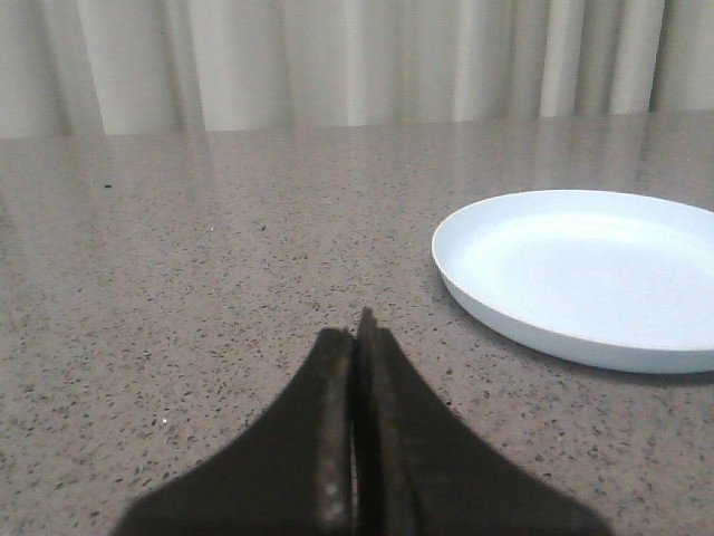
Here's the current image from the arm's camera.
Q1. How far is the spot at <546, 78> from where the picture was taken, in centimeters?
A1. About 68.1 cm

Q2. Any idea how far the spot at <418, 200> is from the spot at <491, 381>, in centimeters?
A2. About 22.4 cm

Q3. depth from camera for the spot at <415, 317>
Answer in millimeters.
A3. About 282 mm

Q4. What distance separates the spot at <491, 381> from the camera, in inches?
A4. About 9.2 in

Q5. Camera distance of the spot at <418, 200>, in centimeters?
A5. About 43.9 cm

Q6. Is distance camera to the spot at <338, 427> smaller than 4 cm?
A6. No

